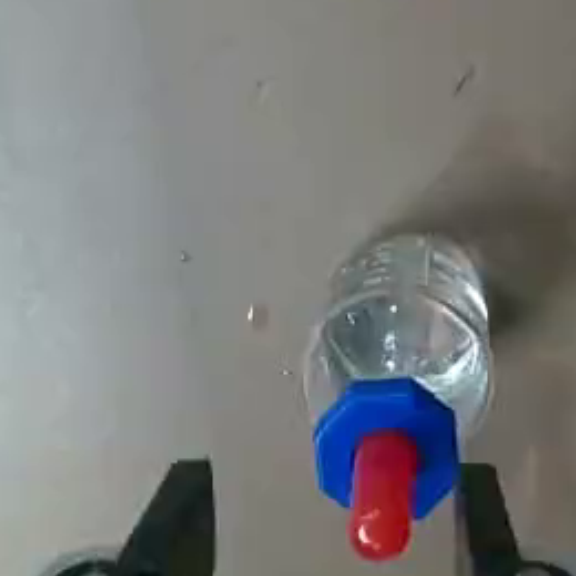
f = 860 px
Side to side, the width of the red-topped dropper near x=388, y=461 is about 0.5 inches.
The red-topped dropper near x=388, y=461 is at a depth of 7.6 inches.
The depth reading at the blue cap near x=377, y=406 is 8.0 inches.
